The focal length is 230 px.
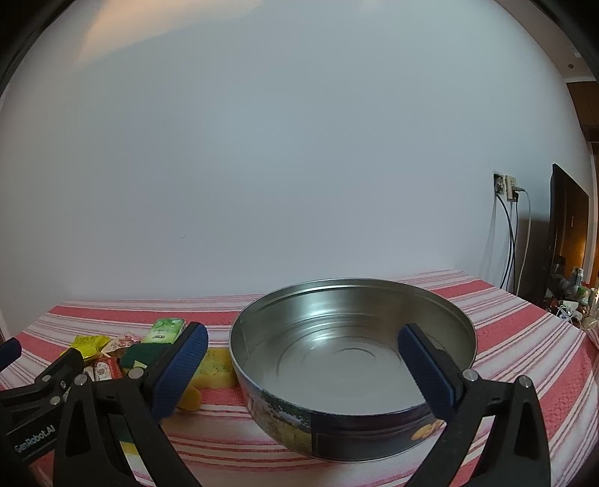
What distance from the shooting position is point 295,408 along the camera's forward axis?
118 mm

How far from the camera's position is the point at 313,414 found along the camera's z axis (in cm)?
11.3

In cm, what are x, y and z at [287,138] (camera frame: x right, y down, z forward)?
(-1.9, -21.2, 38.9)

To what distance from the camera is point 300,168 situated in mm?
408

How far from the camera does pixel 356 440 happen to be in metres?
0.115

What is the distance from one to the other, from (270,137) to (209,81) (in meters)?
0.185

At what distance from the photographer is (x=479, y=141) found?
419mm

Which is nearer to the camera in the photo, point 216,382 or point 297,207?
point 216,382

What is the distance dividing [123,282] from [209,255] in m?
0.251

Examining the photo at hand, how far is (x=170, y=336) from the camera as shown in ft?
0.866

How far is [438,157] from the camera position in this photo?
431 millimetres

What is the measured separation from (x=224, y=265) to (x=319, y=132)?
320 mm

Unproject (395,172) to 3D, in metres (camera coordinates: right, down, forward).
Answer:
(0.203, -0.167, 0.428)

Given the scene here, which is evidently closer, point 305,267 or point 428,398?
point 428,398

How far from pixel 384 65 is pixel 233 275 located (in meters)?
0.573

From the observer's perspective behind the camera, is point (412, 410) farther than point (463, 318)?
No

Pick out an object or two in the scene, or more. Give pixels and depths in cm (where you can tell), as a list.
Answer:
- dark screen [567, 232]
- plain white wall [300, 150]: 39.8 cm
- round metal tin [352, 375]: 22.5 cm

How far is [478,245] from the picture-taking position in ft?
1.679
